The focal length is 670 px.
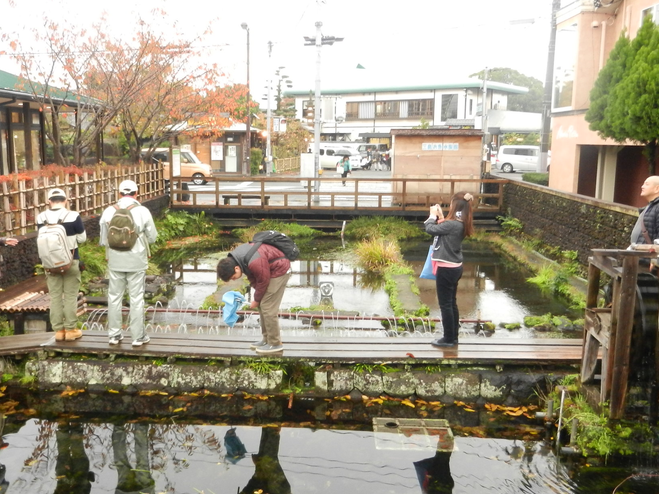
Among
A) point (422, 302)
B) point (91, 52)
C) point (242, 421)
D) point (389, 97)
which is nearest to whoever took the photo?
point (242, 421)

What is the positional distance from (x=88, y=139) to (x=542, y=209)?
11.0m

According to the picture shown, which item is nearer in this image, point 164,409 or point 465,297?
point 164,409

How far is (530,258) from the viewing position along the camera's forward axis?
1436 centimetres

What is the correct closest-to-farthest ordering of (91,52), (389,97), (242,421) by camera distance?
1. (242,421)
2. (91,52)
3. (389,97)

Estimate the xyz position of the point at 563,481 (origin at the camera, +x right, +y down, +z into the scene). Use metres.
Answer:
(1.80, 1.81, 5.25)

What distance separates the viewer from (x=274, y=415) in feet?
21.0

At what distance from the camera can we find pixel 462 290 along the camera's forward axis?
38.4 feet

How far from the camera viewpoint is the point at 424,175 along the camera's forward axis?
20174mm

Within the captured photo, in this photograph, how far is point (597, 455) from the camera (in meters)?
5.58

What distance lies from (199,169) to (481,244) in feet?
61.8

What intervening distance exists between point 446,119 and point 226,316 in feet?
160

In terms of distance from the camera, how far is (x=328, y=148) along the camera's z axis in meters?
48.0

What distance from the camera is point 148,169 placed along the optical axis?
60.0 feet

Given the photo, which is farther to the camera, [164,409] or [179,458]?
[164,409]

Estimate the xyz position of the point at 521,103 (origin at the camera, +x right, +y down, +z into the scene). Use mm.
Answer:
(18267, -13676, 64698)

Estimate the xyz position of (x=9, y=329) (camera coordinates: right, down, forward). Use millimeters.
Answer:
(-3871, 1004, 7929)

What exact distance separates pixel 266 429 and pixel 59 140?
38.3 feet

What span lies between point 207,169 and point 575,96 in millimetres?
20051

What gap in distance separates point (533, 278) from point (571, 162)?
5.87m

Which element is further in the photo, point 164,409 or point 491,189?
point 491,189

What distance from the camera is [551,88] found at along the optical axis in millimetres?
19673

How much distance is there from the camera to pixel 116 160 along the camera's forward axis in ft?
82.1
